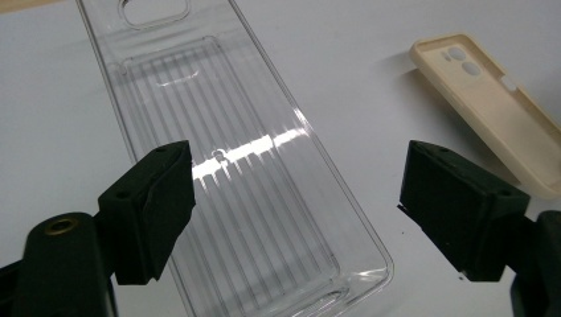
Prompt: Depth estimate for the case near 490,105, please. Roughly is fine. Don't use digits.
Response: Twenty-nine centimetres

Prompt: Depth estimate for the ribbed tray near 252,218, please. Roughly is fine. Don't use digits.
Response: Twenty-two centimetres

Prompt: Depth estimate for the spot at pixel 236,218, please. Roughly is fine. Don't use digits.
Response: Twenty-two centimetres

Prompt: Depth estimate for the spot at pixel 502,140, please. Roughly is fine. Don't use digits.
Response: Twenty-six centimetres

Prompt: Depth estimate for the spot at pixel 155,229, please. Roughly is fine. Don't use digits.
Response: Seven centimetres

